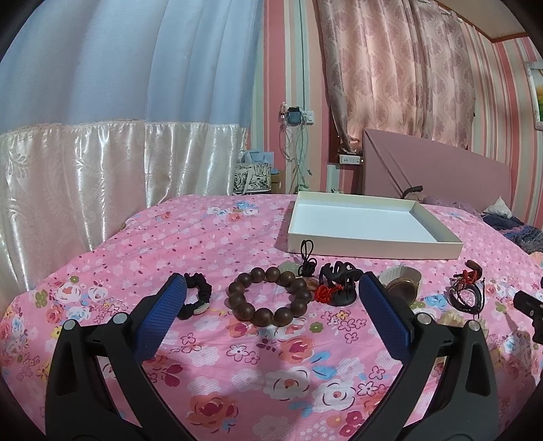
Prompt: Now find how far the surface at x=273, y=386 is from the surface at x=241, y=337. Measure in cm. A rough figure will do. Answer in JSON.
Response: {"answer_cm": 6}

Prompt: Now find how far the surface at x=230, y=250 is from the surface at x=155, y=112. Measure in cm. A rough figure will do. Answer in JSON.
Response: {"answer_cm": 43}

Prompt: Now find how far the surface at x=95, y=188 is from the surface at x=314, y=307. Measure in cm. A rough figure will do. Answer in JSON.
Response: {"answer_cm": 45}

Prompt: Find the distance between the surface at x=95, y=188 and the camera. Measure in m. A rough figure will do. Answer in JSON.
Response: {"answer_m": 0.31}

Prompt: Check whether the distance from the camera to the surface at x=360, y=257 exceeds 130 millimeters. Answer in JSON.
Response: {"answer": true}

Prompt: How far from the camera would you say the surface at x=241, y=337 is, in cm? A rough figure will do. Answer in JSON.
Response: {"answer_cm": 17}

